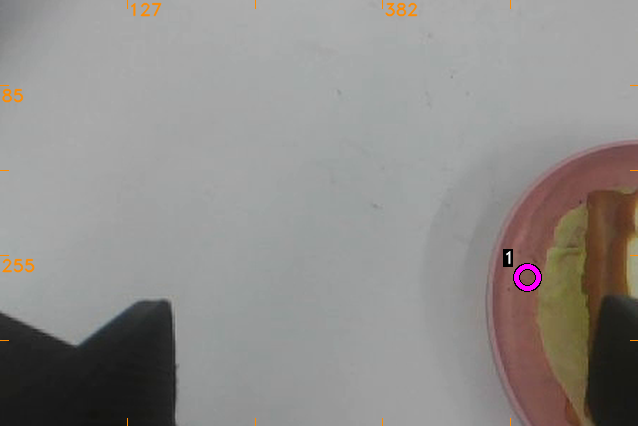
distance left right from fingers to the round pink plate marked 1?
Right: 8.7 cm.

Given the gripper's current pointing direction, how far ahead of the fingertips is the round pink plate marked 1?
25.3 cm.

